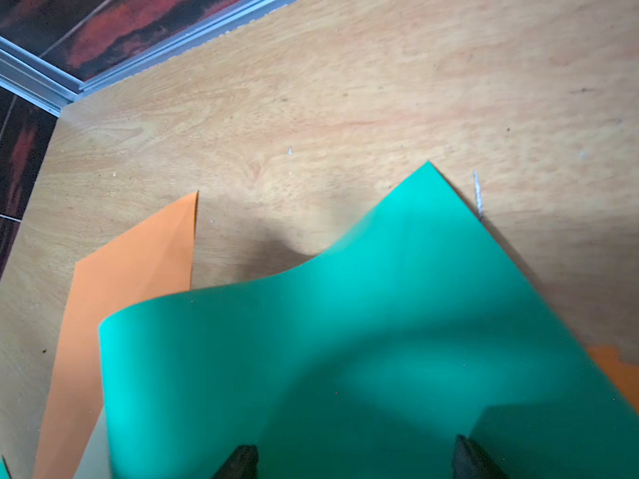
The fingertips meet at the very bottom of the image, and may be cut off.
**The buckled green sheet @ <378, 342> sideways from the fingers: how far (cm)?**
right by 1.0 centimeters

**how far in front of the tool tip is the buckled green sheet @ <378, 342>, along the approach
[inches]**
1.1 inches

